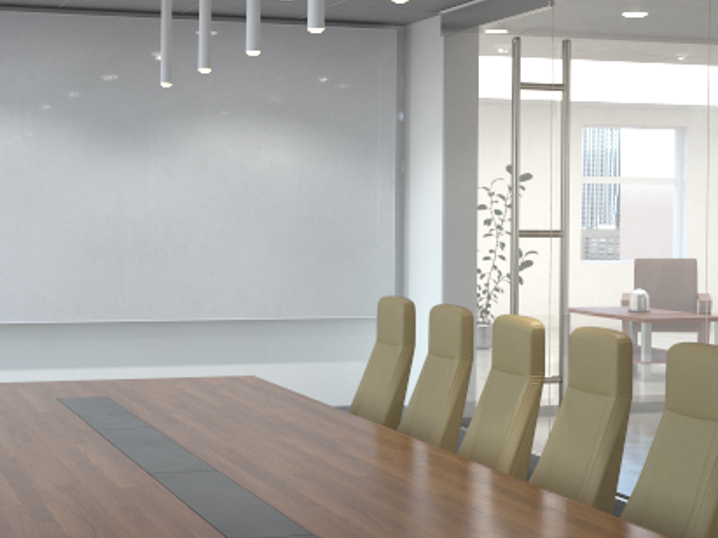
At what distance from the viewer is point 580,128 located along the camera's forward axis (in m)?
10.3

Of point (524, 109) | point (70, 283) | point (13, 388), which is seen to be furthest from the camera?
point (70, 283)

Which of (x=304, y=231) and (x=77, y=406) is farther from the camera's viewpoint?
(x=304, y=231)

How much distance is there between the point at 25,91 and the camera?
482 inches

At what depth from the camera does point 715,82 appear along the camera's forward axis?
8703 mm

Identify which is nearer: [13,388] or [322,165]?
[13,388]

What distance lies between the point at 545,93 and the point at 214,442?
16.4 feet

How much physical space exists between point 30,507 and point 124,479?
588 mm

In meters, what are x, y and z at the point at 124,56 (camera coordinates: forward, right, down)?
(12.48, -1.89, -1.72)

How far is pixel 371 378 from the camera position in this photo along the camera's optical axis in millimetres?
8712

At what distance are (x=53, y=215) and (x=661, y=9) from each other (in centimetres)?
537

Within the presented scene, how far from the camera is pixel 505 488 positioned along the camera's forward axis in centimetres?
553

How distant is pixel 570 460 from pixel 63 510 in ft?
7.34

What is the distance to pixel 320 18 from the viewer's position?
6.41m

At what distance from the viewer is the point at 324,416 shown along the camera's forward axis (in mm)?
7422

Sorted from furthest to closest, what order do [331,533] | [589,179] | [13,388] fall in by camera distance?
[589,179] → [13,388] → [331,533]

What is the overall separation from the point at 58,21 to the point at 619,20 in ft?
15.7

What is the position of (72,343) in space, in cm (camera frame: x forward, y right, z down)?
(1264, -234, 60)

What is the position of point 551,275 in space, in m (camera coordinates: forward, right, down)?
(10.69, 1.32, 0.04)

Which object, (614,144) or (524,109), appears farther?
(524,109)

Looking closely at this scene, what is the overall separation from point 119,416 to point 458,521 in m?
2.84

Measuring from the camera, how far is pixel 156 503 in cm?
518

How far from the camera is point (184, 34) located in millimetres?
12634
